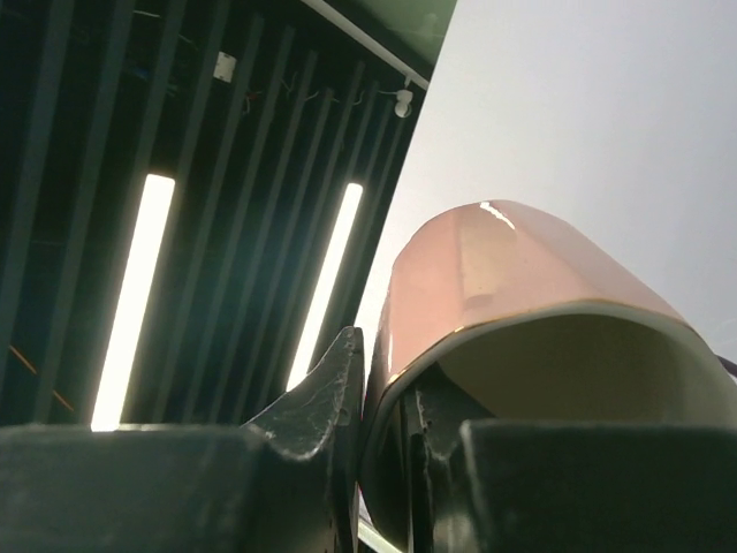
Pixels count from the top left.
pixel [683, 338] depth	0.099 metres
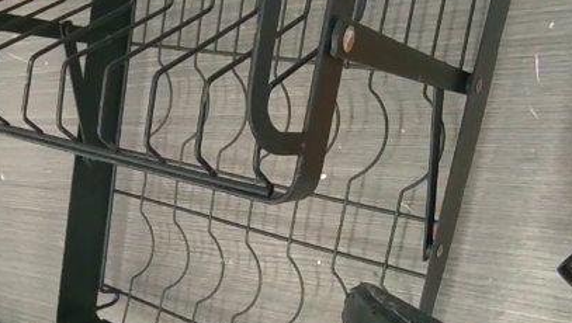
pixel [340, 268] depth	0.432 metres
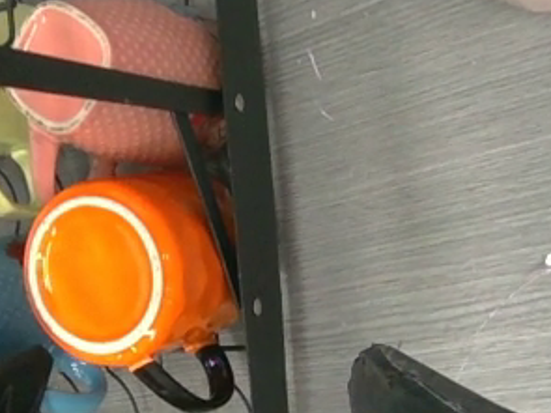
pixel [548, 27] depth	0.387 metres
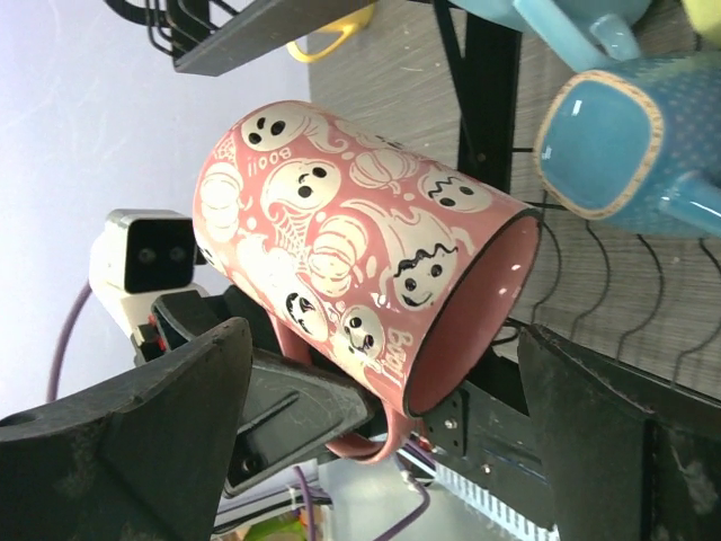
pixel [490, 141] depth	0.329 metres
